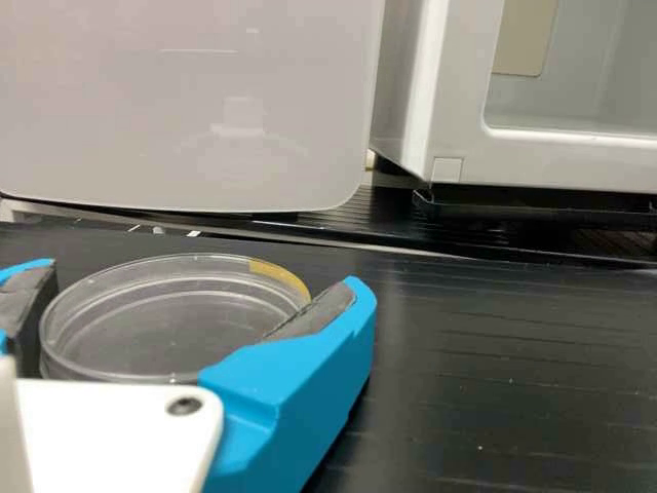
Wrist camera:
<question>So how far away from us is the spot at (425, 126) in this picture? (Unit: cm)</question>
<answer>29.5 cm.</answer>
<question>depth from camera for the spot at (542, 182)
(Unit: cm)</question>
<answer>30.8 cm.</answer>
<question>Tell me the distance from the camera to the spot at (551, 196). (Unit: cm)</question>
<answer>32.8 cm.</answer>
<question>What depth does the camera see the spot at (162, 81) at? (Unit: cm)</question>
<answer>29.6 cm.</answer>
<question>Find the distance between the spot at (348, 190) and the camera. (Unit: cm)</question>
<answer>32.8 cm.</answer>
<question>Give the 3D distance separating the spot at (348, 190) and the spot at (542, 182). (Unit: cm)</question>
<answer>12.9 cm.</answer>
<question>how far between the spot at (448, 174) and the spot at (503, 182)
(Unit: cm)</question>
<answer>3.8 cm.</answer>
